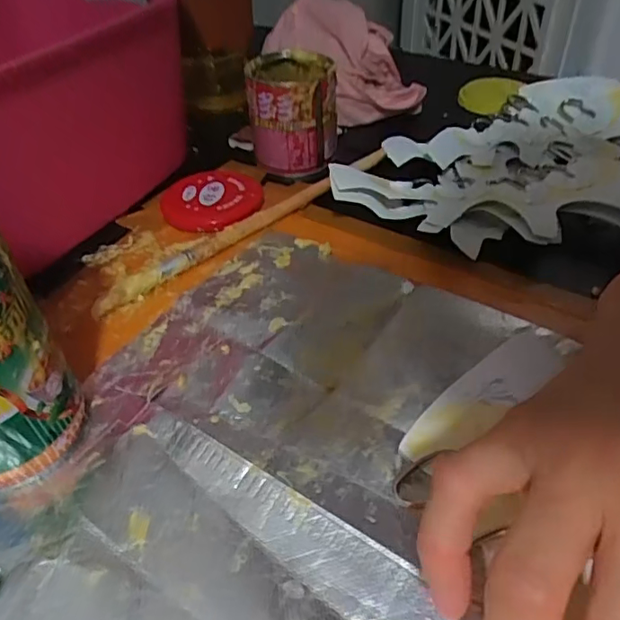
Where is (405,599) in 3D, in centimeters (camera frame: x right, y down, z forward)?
(3.4, 10.2, 19.4)

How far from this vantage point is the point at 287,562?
0.21 m

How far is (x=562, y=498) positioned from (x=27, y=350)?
0.19 m

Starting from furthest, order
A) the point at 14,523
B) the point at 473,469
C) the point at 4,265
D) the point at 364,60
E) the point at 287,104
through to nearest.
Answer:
the point at 364,60 → the point at 287,104 → the point at 14,523 → the point at 4,265 → the point at 473,469

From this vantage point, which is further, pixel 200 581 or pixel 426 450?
pixel 426 450

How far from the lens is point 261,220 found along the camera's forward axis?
0.36 metres

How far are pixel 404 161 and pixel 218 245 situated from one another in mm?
140

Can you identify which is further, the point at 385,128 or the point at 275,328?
the point at 385,128

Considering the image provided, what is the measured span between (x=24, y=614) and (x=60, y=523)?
3.4 centimetres

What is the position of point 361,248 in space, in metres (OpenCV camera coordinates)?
(0.032, -0.038, 0.345)

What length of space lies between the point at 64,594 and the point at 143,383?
0.10 m

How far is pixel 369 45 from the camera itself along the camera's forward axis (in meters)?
0.42

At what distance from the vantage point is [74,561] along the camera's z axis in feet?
0.68

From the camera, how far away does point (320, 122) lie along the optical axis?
384 mm

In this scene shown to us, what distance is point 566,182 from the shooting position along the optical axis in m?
0.34

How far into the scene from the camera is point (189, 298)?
31.3 cm

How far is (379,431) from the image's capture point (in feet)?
0.82

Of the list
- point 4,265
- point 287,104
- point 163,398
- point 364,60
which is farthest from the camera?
point 364,60

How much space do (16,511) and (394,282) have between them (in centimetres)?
21.6

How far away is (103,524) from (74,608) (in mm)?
32

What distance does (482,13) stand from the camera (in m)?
0.58

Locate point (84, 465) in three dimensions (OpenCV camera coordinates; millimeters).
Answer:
(-98, 67, 240)

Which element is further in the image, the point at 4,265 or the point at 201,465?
the point at 201,465
